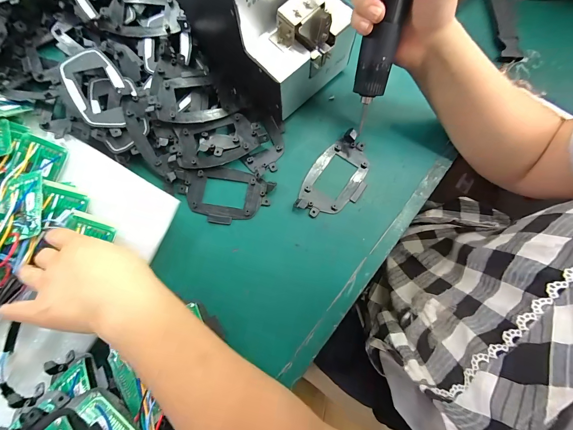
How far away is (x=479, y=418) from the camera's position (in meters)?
0.179

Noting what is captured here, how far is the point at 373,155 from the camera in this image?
0.343 m

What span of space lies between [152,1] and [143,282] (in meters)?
0.387

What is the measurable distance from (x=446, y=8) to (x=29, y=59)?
1.732 feet

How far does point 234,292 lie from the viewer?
1.016ft

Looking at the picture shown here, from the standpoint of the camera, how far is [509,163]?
0.312m

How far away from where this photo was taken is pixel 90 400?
0.786 ft

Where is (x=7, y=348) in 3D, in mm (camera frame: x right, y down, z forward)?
(-296, 142, 280)

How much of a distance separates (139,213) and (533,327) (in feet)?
1.259

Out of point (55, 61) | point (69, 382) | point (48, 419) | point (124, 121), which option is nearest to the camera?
point (48, 419)

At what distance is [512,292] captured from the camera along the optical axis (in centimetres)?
23.4

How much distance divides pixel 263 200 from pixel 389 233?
0.160m

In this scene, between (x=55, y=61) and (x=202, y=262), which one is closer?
(x=202, y=262)

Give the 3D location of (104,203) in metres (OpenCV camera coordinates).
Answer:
(-0.217, -0.013, 0.316)

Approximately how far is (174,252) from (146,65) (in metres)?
0.249

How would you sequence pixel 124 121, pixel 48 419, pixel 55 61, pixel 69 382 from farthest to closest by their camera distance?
pixel 55 61 > pixel 124 121 > pixel 69 382 > pixel 48 419

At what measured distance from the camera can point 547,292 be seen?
20.0cm

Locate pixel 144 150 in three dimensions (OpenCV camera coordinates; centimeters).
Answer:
(-17.9, -8.2, 33.3)

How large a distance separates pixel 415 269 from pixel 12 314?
0.453m

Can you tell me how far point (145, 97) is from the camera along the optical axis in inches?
13.15

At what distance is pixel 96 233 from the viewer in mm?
301

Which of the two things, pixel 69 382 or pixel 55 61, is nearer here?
pixel 69 382

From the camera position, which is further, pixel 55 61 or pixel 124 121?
pixel 55 61
